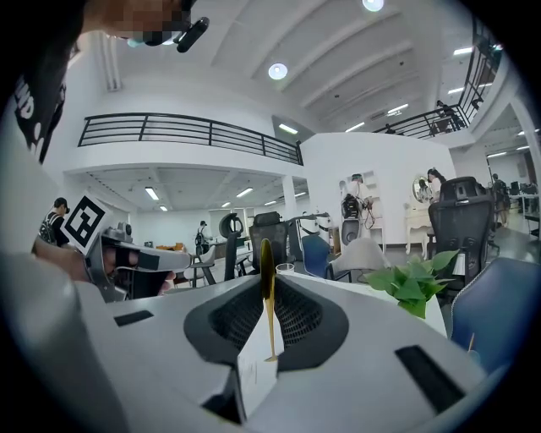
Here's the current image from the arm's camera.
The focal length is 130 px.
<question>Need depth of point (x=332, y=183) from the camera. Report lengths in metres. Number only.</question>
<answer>3.32</answer>
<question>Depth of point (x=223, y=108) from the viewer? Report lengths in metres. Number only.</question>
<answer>2.85</answer>
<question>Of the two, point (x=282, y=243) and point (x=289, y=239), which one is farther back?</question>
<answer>point (x=289, y=239)</answer>
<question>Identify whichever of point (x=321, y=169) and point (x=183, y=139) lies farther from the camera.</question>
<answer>point (x=321, y=169)</answer>
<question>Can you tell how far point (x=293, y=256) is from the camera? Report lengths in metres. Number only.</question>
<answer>1.26</answer>
